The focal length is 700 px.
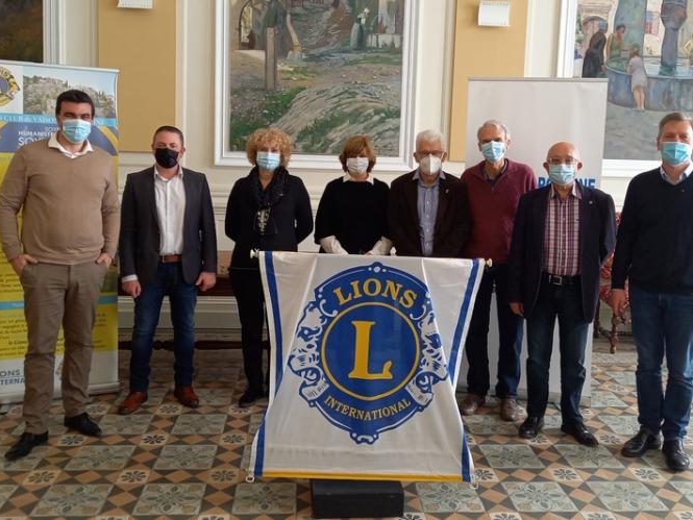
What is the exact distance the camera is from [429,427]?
2.82 m

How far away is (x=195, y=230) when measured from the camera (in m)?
3.90

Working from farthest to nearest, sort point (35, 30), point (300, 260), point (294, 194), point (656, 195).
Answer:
point (35, 30) > point (294, 194) > point (656, 195) > point (300, 260)

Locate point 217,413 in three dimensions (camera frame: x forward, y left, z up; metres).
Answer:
(4.00, 0.73, -0.87)

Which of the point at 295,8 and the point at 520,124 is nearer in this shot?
the point at 520,124

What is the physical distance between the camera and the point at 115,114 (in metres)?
4.14

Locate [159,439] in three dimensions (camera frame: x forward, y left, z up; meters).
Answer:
(3.58, 0.95, -0.91)

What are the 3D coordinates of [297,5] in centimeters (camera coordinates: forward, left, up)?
(552, 38, 199)

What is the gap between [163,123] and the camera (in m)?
5.51

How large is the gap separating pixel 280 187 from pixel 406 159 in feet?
6.97

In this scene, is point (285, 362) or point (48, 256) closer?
point (285, 362)

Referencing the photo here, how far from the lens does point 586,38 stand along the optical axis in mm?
5792

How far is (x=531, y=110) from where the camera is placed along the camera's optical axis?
4.20 m

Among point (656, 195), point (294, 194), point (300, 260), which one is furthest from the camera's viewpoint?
point (294, 194)

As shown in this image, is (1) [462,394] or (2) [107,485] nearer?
(2) [107,485]

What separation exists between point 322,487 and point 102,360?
6.60 ft

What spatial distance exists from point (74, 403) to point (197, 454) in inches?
28.7

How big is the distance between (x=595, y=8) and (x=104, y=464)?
5.04 metres

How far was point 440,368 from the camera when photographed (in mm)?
2796

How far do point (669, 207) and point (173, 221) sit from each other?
2506mm

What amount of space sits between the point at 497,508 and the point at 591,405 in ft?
5.39

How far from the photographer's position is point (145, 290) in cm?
388

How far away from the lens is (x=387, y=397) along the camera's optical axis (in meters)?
2.80
